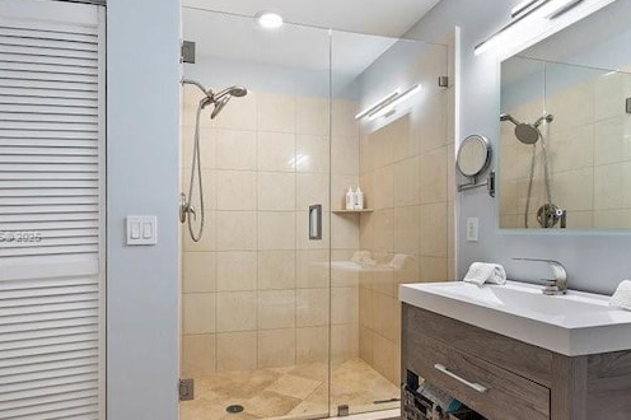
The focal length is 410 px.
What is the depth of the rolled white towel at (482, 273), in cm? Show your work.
Edge pixels: (463, 278), (507, 278)
Physical size ≈ 19.4 cm
Size in the image = 507 - 463 = 44 px
Distance = focal length × physical size / size in the image = 410 × 19.4 / 44 = 180.8 cm
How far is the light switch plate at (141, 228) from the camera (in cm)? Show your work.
Edge pixels: (125, 230), (157, 230)
Physical size ≈ 12.8 cm
Size in the image = 157 - 125 = 32 px
Distance = focal length × physical size / size in the image = 410 × 12.8 / 32 = 164.0 cm
